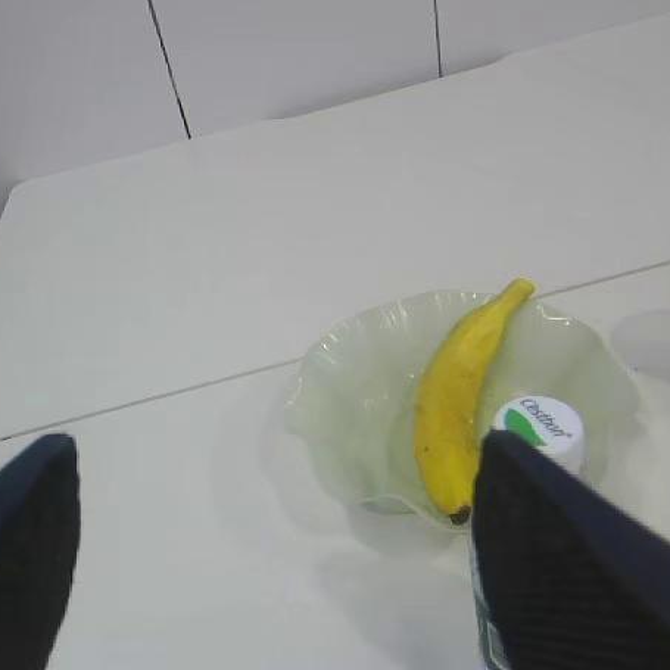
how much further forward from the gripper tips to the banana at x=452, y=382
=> Approximately 0.33 m.
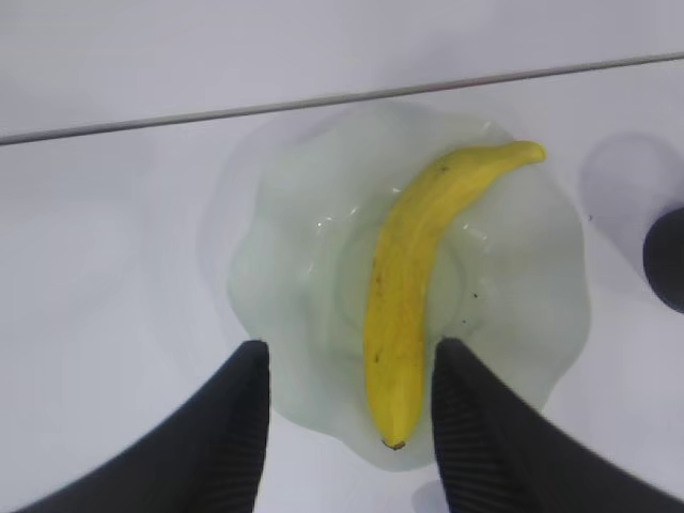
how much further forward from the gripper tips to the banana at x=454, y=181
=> Approximately 0.22 m.
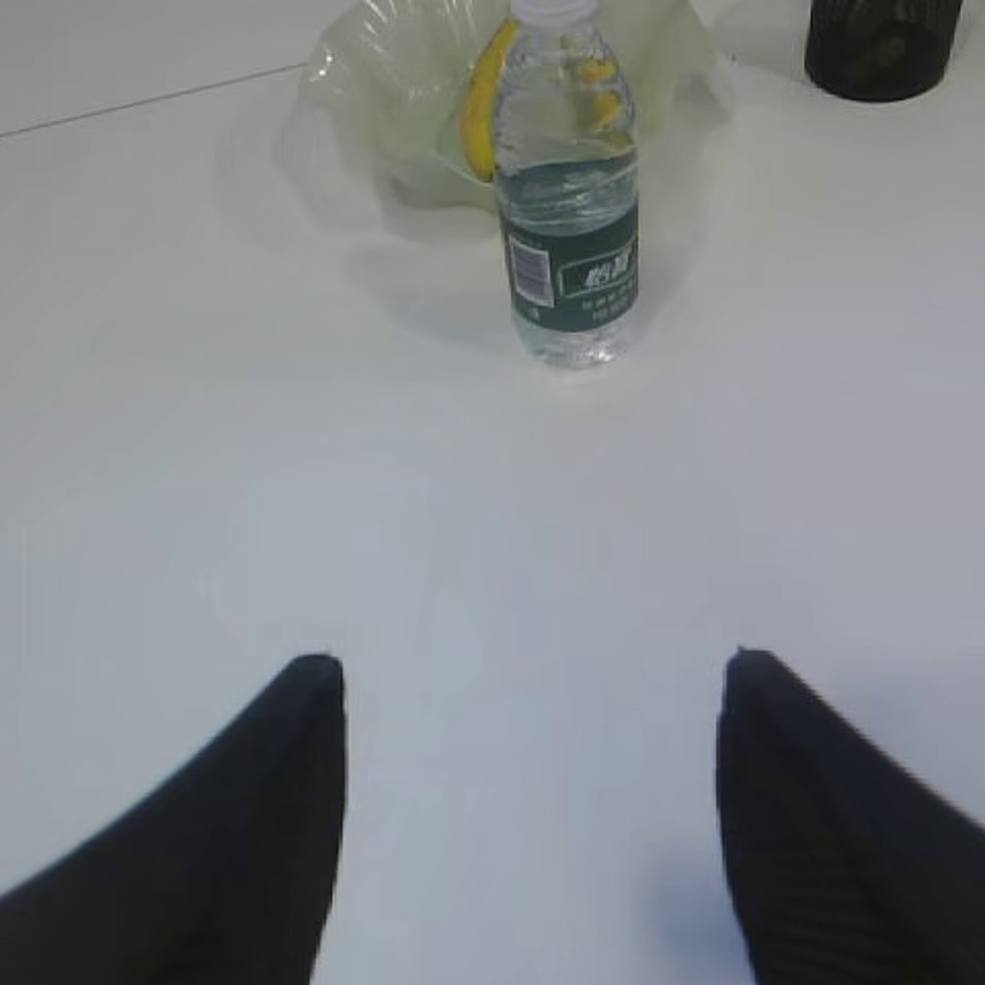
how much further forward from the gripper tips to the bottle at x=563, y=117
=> Approximately 0.30 m.
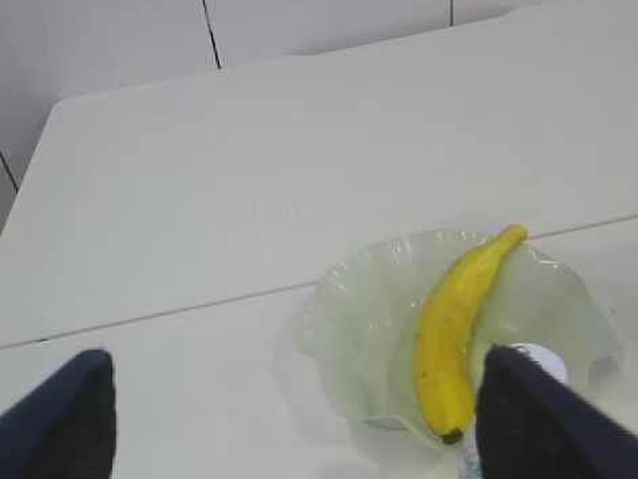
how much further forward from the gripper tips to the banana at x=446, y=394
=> Approximately 0.26 m.
